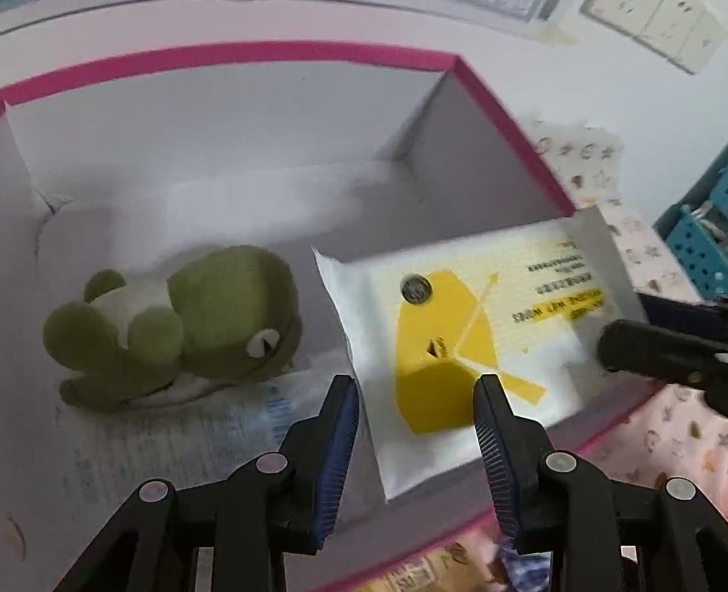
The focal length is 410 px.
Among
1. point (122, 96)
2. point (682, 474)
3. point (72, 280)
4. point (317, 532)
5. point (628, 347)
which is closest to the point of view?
point (317, 532)

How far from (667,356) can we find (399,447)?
0.095 m

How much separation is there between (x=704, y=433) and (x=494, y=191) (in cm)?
29.3

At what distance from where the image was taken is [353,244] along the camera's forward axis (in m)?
0.266

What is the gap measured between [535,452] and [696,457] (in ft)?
1.009

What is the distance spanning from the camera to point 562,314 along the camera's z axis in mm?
134

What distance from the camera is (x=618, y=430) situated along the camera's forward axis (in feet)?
0.798

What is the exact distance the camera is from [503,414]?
9.2 centimetres

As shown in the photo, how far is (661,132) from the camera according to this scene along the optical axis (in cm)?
41.5

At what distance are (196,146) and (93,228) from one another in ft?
0.283

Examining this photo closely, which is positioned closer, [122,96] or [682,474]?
[122,96]

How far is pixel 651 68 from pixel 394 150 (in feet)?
1.021

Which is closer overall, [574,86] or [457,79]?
[457,79]

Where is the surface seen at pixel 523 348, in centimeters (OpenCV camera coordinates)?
(5.3, 1.8, 12.7)

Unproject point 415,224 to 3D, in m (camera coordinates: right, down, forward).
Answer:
(0.037, -0.051, 0.286)

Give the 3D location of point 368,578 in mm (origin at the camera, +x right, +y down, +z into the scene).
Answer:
(-2, 76, 90)

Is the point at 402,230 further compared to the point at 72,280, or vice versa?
the point at 402,230

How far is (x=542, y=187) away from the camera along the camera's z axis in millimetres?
197

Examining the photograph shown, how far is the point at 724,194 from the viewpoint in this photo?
0.542 meters

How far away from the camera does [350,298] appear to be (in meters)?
0.123

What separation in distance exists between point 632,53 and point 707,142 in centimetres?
36.6

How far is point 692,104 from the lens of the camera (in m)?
0.372

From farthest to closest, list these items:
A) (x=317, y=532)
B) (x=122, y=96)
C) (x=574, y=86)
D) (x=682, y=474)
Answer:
(x=574, y=86) > (x=682, y=474) > (x=122, y=96) > (x=317, y=532)
